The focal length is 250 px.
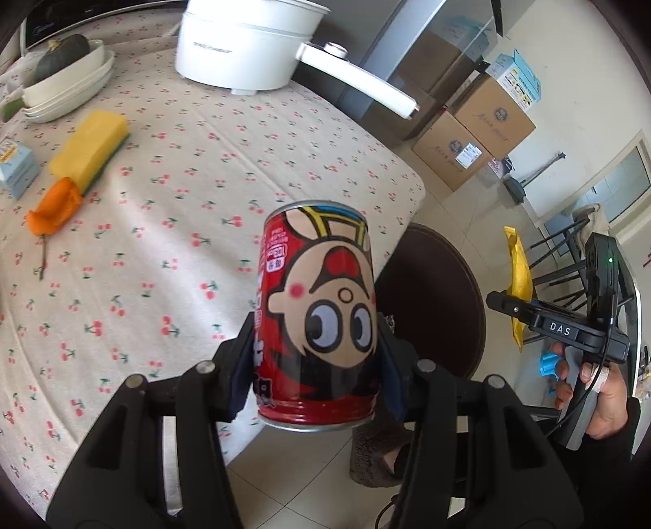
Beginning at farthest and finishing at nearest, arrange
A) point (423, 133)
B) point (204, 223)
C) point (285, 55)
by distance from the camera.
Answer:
point (423, 133) → point (285, 55) → point (204, 223)

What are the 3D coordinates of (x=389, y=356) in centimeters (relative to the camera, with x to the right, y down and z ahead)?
(2.7, 3.6, 8.3)

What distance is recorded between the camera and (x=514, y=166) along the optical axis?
71.40 inches

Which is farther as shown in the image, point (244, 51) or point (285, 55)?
point (285, 55)

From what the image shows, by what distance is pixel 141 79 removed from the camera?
0.835ft

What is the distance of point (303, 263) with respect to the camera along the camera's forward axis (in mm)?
91

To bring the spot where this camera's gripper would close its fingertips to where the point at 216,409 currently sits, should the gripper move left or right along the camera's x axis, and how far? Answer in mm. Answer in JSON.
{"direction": "left", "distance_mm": 30}

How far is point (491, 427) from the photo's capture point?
0.045 meters

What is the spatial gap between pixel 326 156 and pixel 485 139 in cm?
107.1

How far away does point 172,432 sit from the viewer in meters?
0.115

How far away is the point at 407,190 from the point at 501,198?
1940 millimetres

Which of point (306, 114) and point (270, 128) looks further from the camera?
point (306, 114)

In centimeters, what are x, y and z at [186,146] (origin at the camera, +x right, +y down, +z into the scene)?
(-14.0, -12.0, 22.9)

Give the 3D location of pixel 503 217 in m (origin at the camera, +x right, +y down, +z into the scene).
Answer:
(1.377, -0.279, 1.425)

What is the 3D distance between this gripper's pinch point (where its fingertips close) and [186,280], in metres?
0.107

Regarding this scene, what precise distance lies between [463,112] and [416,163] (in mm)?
364

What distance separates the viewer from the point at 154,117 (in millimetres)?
230

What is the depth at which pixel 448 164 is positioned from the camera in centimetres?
107.0

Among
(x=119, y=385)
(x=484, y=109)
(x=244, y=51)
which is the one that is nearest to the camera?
(x=119, y=385)

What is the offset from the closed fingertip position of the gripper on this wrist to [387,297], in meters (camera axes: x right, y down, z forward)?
(0.159, 0.056, 0.397)

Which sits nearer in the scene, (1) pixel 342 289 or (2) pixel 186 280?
(1) pixel 342 289

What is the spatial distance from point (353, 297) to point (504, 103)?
126.1 centimetres

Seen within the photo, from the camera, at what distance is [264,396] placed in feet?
0.259

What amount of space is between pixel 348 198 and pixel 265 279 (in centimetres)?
20.9

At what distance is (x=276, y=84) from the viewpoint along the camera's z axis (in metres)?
0.334

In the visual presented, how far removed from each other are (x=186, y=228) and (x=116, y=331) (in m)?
0.102

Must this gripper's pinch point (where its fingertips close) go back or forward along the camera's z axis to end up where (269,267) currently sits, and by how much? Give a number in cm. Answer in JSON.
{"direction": "back", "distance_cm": 3.4}
